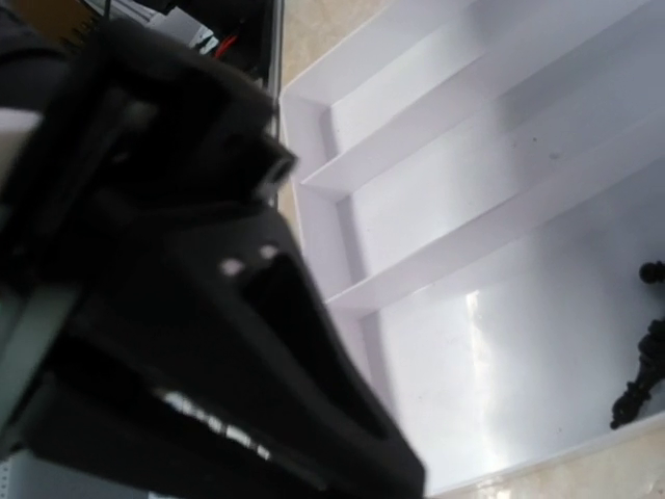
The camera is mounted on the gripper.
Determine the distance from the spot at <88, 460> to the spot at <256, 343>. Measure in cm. Roughly 4.0 cm.
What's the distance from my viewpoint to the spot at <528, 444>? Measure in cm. Roughly 20.3 cm.
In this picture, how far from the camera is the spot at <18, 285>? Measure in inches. Roughly 3.6 in.
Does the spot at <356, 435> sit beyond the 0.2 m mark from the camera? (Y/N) N.
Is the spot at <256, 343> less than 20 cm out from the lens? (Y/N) Y.
